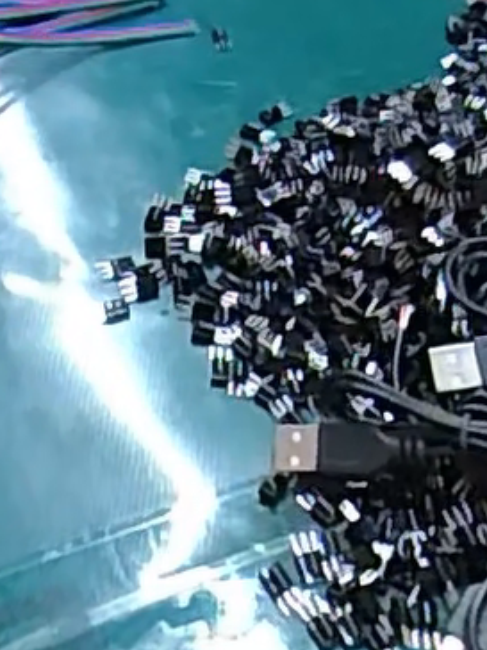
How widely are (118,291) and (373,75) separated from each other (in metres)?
0.14

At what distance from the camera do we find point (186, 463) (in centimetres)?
28.4

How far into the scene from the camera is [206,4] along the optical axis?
423mm

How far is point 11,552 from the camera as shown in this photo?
263 millimetres

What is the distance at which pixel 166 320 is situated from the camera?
31.4cm

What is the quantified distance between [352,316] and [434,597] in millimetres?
84

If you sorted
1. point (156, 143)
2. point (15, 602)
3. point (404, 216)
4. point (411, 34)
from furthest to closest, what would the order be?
point (411, 34), point (156, 143), point (404, 216), point (15, 602)

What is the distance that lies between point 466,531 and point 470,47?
215mm

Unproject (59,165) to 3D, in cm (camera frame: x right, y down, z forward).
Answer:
(-6.3, -5.5, 35.6)

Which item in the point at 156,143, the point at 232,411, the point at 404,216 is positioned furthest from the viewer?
the point at 156,143

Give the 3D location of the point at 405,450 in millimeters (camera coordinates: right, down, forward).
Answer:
(40, 31, 270)

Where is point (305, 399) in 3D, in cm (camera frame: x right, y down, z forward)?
(1.7, 2.0, 29.7)

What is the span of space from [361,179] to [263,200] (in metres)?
0.03

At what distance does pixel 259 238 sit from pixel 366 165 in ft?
0.14

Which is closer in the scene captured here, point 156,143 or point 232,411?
point 232,411

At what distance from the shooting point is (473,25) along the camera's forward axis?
42.4 centimetres

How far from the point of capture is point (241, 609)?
10.20 inches

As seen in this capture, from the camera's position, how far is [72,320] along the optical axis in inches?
12.23

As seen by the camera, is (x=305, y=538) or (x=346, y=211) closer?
(x=305, y=538)

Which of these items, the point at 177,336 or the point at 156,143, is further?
the point at 156,143

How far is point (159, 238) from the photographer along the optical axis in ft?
1.08

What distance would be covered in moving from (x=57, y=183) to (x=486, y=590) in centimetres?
18.3

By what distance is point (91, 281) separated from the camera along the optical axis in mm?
321
